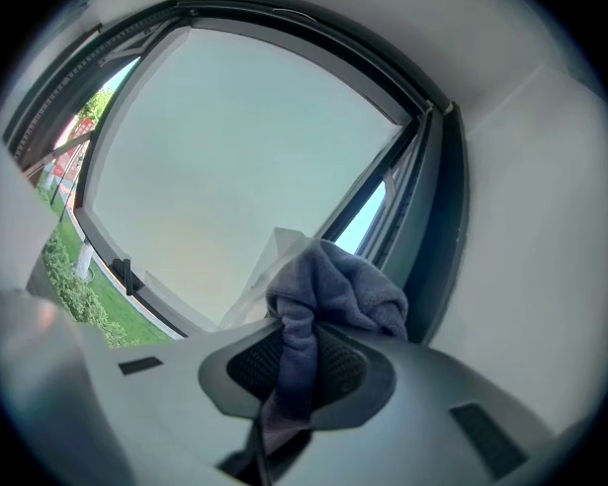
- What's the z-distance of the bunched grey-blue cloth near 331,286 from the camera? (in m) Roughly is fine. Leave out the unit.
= 0.10
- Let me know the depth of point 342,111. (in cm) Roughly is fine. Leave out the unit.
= 27
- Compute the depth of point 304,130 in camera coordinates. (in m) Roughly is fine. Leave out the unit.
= 0.28
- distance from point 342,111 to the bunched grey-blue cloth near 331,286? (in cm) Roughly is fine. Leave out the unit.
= 38
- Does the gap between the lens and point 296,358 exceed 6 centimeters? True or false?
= true
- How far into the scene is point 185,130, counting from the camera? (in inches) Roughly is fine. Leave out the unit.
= 10
